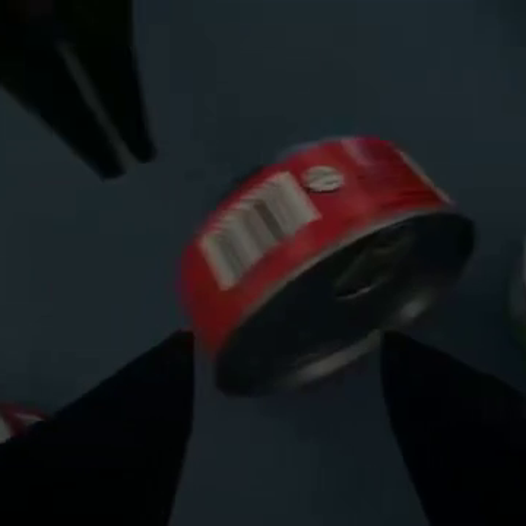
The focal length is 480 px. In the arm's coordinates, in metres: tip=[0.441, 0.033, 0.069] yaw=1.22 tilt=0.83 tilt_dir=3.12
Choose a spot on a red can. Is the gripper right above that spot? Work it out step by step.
Red can: pixel (320, 256)
Spot straight below the gripper: (340, 394)
Gap right in the picture ≈ 0.011 m (as if seen from straight overhead; perspective puts the point's pixel left of the landing spot)
Gap up in the picture ≈ 0.017 m
Picture right, in the arm's axes = (cos(yaw), sin(yaw)) = (cos(1.22), sin(1.22)) = (0.344, 0.939)
Picture up, in the arm's axes = (-sin(yaw), cos(yaw)) = (-0.939, 0.344)
Move = gap right × picture right + gap up × picture up = 0.011 × (0.344, 0.939) + 0.017 × (-0.939, 0.344) = (-0.012, 0.016) m
Goal = tip + move = (0.441, 0.033) + (-0.012, 0.016) = (0.429, 0.049) m
Length of the move = √((-0.012)² + 0.016²) = 0.02000 m
Lined up (within 0.02 m)? 0.02000 ≥ 0.02, so no
